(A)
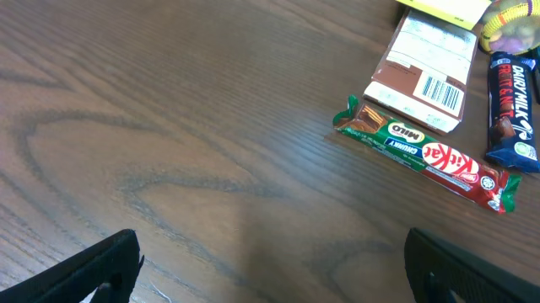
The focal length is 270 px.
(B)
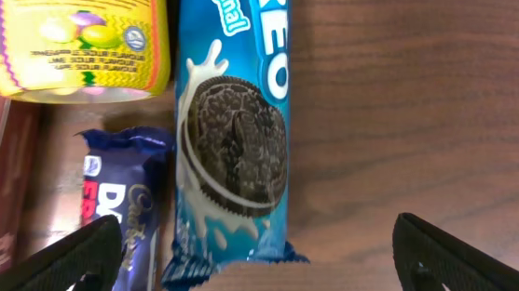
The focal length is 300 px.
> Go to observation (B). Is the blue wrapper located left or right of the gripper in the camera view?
left
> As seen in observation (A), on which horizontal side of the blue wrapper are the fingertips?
left
